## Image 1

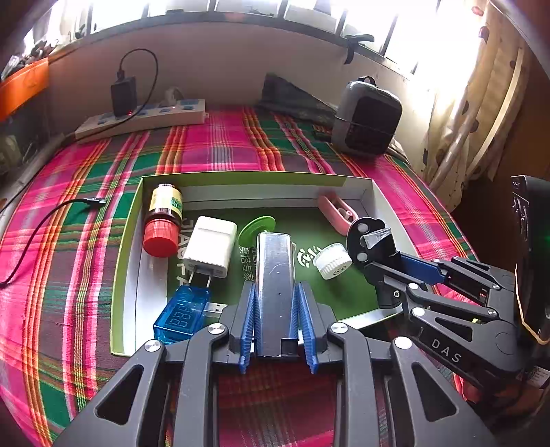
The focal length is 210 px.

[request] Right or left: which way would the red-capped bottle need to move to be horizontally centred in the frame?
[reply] Right.
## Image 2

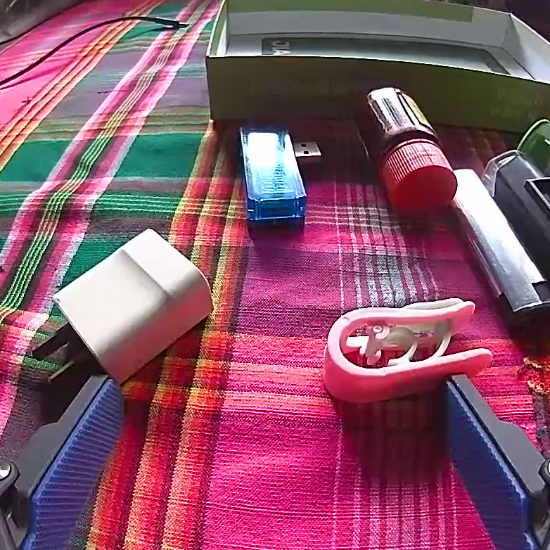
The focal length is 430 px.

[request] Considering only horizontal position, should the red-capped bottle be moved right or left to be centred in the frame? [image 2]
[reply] Left.
